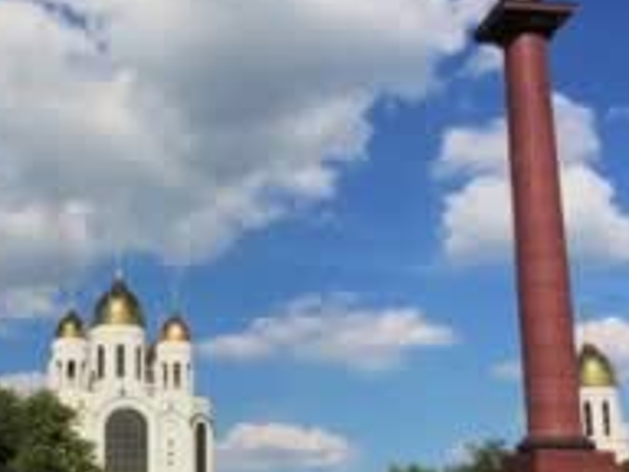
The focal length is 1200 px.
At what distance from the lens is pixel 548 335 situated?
2770cm

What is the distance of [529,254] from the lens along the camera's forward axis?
92.3 ft

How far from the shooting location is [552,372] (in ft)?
89.6

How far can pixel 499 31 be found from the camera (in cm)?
2979

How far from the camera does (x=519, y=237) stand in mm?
28402

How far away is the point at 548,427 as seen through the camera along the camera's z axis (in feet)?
87.3

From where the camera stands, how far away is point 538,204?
28315 mm

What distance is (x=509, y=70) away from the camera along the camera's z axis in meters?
29.5

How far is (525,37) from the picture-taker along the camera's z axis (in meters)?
29.6

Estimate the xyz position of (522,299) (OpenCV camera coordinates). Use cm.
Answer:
(445, 147, 2820)
